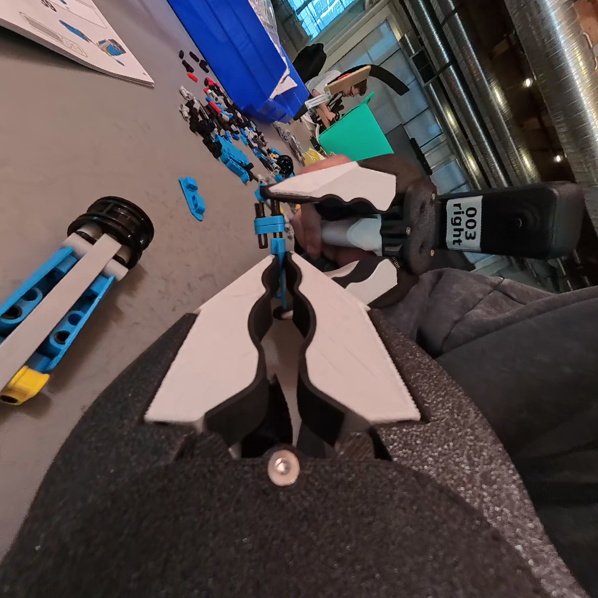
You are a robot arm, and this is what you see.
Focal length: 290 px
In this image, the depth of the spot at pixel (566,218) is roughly 7 inches.
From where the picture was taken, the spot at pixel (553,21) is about 97 inches away.
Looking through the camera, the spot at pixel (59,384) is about 4 inches away.
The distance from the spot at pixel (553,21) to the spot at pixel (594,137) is 44 inches.
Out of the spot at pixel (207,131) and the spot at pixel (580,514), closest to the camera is the spot at pixel (580,514).
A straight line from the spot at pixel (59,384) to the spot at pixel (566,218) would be 10 inches long.
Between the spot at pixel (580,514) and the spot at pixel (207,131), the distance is 18 inches.
